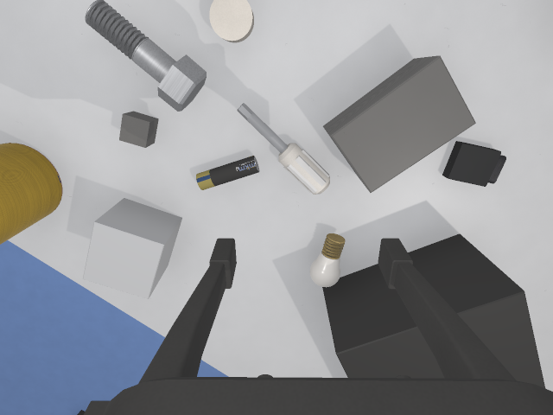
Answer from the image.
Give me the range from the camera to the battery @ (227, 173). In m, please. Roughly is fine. 0.27 m.
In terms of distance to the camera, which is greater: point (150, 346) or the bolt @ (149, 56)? Point (150, 346).
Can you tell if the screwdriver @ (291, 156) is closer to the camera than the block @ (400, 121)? No.
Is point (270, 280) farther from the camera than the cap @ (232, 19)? Yes.
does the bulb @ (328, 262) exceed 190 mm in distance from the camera Yes.
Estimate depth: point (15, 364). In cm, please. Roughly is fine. 133 cm.
